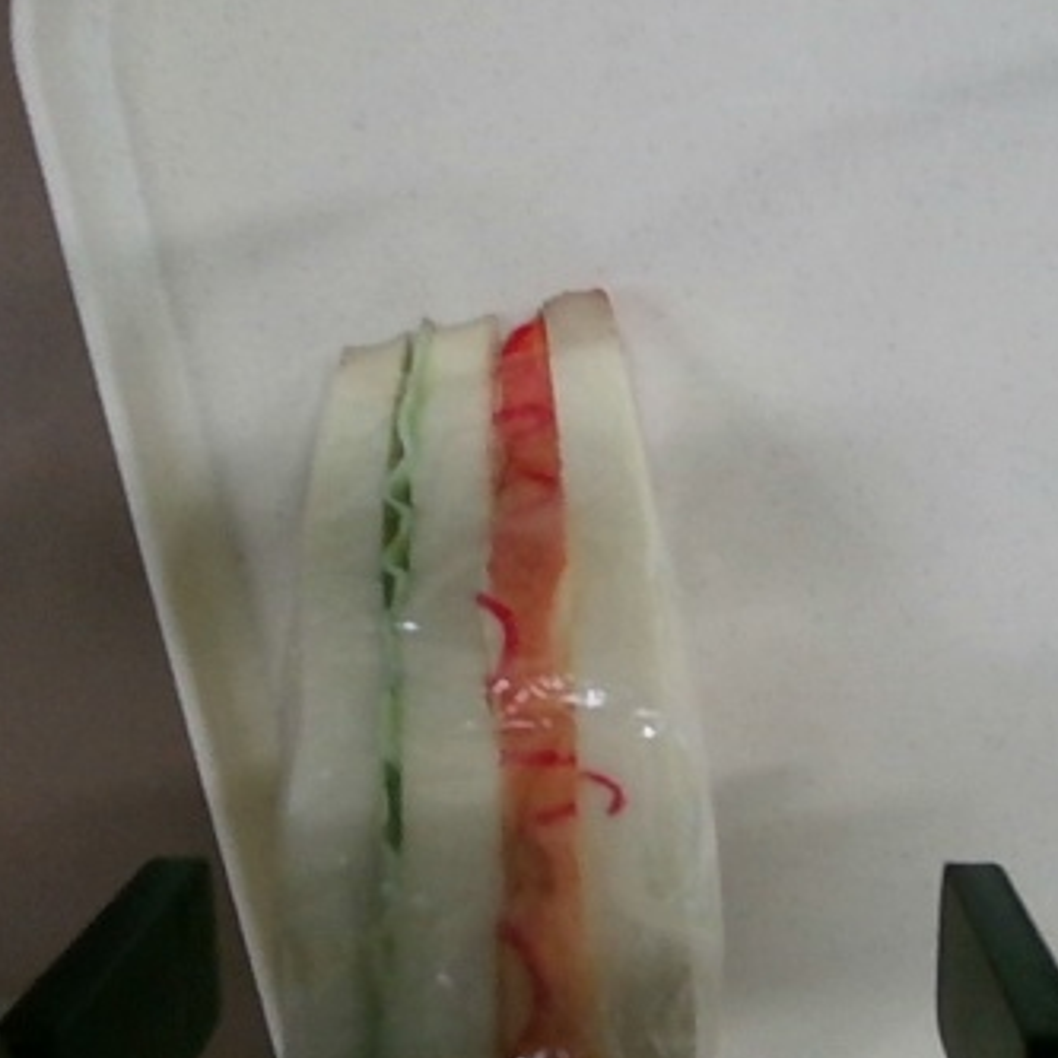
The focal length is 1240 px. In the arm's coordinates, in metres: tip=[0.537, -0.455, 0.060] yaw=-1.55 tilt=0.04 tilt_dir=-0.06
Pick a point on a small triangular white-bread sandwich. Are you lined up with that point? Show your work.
Small triangular white-bread sandwich: pixel (506, 760)
Going straight down, the gripper lands at: (587, 881)
Offset right in the picture ≈ -0.010 m
Offset up in the picture ≈ 0.019 m
Picture right, in the arm's axes = (cos(yaw), sin(yaw)) = (cos(-1.55), sin(-1.55)) = (0.021, -1.000)
Picture up, in the arm's axes = (-sin(yaw), cos(yaw)) = (1.000, 0.021)
Move = offset right · picture right + offset up · picture up = -0.010 · (0.021, -1.000) + 0.019 · (1.000, 0.021) = (0.019, 0.010) m
Target = tip + move = (0.537, -0.455) + (0.019, 0.010) = (0.556, -0.445) m
Distance to move = √(0.019² + 0.010²) = 0.021 m
Lined up (within 0.02 m)? 0.021 ≥ 0.02, so no
